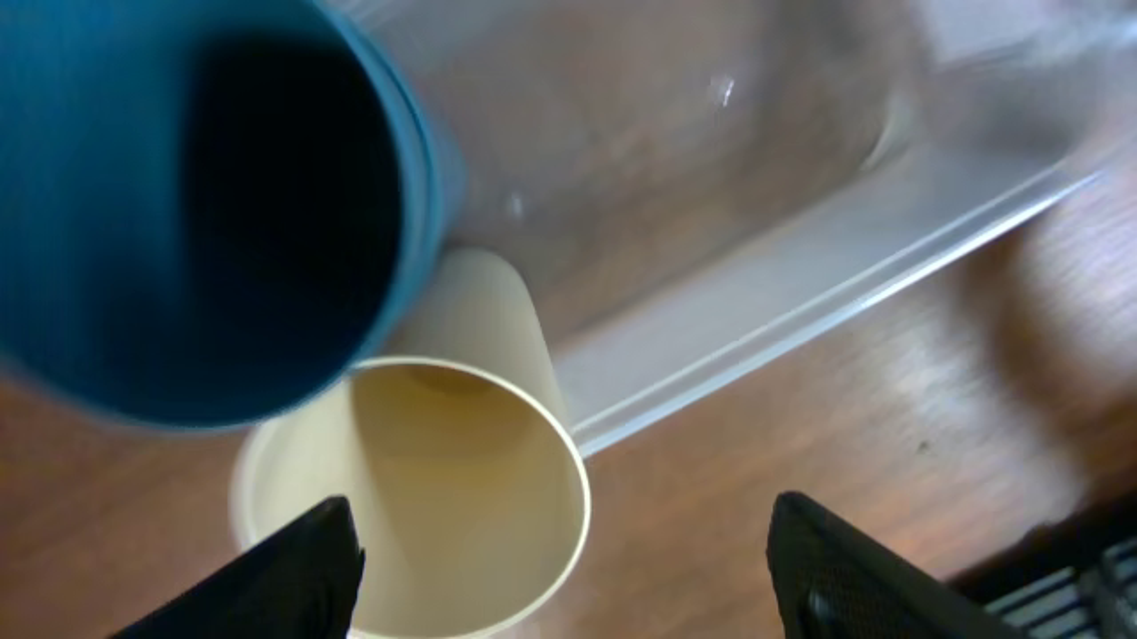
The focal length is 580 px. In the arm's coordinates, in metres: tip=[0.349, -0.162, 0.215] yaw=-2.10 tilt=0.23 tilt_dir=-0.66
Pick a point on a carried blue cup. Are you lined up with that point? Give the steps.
Carried blue cup: at (171, 205)
Spot straight below the gripper: (556, 287)
Offset right in the picture ≈ -0.098 m
Offset up in the picture ≈ 0.049 m
Picture right, in the arm's axes = (cos(yaw), sin(yaw)) = (cos(-2.10), sin(-2.10)) = (-0.505, -0.863)
Picture up, in the arm's axes = (-sin(yaw), cos(yaw)) = (0.863, -0.505)
Move = offset right × picture right + offset up × picture up = -0.098 × (-0.505, -0.863) + 0.049 × (0.863, -0.505) = (0.092, 0.060) m
New position = tip + move = (0.349, -0.162) + (0.092, 0.060) = (0.441, -0.102) m
Distance to move = √(0.092² + 0.060²) = 0.110 m
Lined up (within 0.02 m)? 0.110 ≥ 0.02, so no
